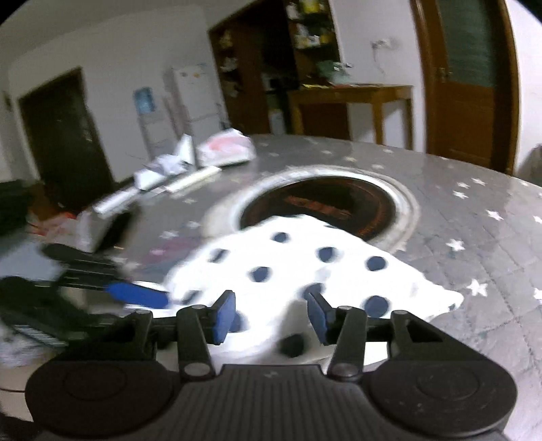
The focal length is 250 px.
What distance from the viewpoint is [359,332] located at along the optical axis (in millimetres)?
72

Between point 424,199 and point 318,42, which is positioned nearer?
point 424,199

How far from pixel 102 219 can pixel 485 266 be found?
72.9 centimetres

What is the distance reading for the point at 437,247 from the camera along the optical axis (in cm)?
24.7

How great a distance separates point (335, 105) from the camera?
2.313 m

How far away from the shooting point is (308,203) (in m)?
0.391

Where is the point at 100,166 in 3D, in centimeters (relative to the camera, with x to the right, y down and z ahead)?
(-245.5, -98.9, 291.0)

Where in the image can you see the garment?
[305,268]

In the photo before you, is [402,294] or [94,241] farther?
[94,241]

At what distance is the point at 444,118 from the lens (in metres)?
1.646

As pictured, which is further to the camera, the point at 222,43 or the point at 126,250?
the point at 222,43

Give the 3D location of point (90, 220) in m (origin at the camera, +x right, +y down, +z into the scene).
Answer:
(-0.479, -0.041, 0.544)

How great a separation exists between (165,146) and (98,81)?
1513 mm

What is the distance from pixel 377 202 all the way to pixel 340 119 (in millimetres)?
2372

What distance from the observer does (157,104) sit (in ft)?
9.971

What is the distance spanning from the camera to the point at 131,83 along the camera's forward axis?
2.719m

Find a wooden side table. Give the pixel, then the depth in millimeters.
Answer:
[352,98], 1372 millimeters

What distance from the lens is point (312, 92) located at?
61.97 inches

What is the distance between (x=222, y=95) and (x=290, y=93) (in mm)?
2373
